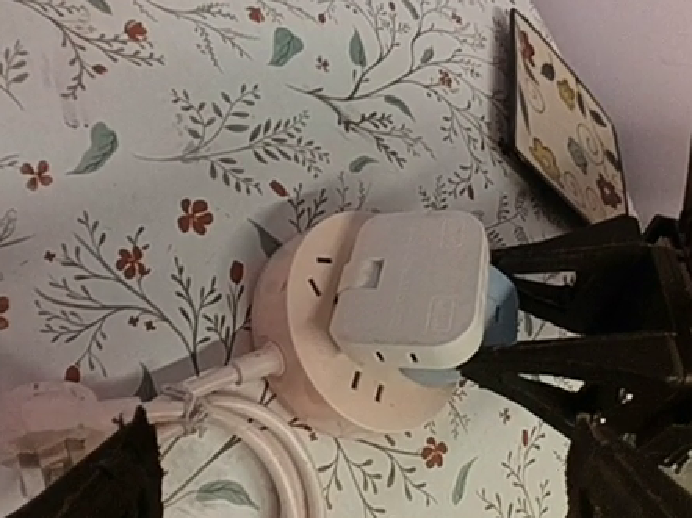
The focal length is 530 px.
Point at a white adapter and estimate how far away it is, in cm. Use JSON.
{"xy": [410, 294], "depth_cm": 18.8}
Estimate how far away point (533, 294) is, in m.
0.237
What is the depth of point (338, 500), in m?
0.205
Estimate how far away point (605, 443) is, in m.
0.080
